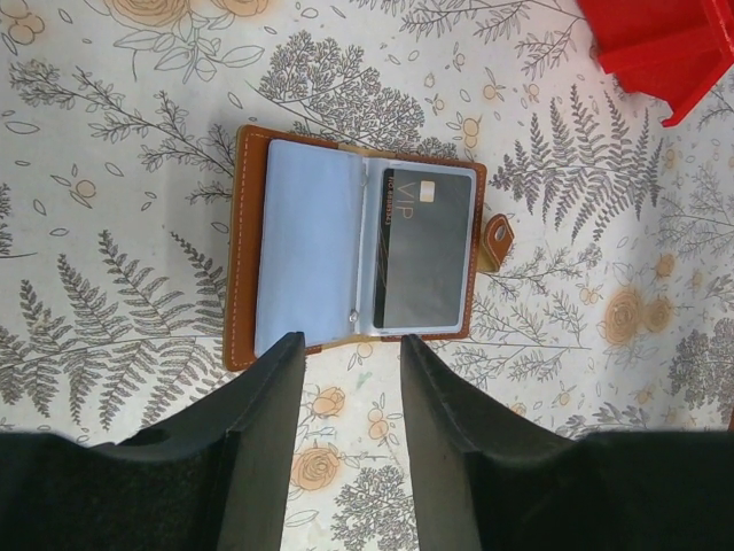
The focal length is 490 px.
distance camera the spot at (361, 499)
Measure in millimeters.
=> 295 millimeters
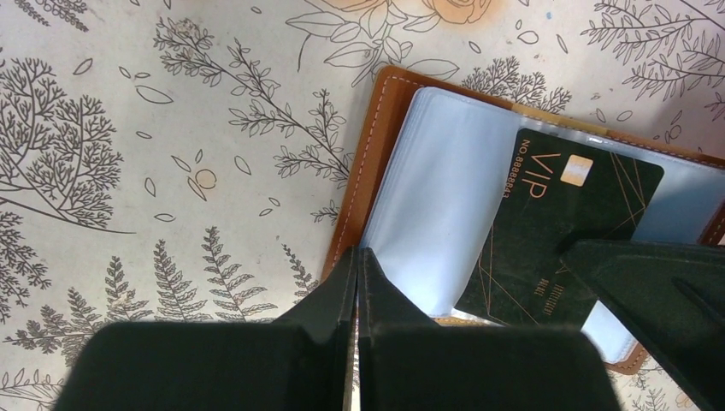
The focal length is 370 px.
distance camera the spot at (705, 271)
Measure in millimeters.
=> 123 millimeters
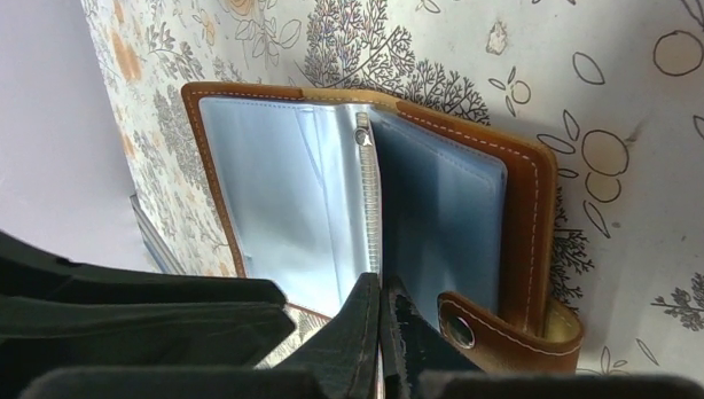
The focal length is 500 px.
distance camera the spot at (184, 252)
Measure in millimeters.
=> 522 millimeters
